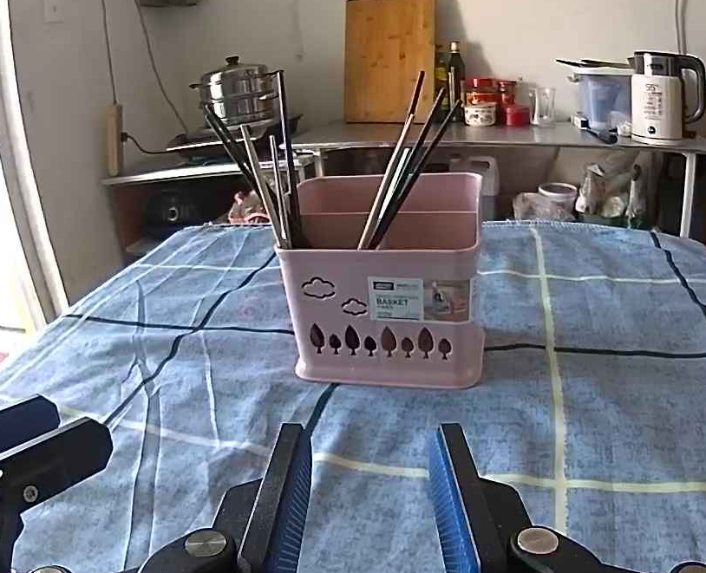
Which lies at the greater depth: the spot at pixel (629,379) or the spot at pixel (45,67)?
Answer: the spot at pixel (45,67)
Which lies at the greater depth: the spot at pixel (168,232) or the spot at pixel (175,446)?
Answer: the spot at pixel (168,232)
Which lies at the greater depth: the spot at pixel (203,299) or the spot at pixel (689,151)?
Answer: the spot at pixel (689,151)
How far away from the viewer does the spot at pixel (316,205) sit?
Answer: 0.442 metres
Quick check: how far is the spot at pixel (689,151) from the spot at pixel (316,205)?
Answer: 1.110 metres
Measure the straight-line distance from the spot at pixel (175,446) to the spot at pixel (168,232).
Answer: 1.489 metres
